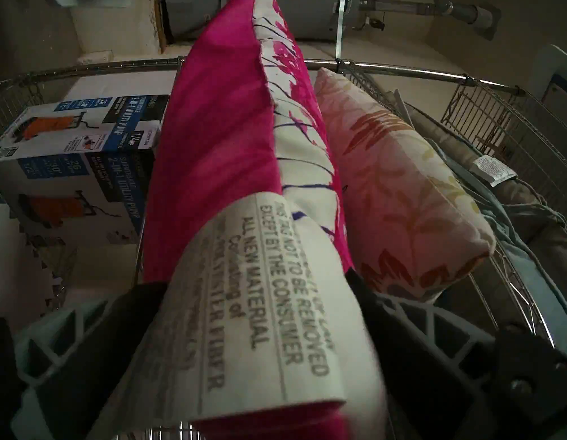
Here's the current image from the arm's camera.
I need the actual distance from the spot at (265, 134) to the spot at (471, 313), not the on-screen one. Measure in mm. 360 mm
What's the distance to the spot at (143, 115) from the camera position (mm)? 456 mm
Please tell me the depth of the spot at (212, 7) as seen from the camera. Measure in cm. 167.0 cm
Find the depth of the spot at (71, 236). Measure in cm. 49.6 cm
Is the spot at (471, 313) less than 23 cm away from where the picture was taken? No
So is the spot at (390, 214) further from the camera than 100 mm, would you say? Yes
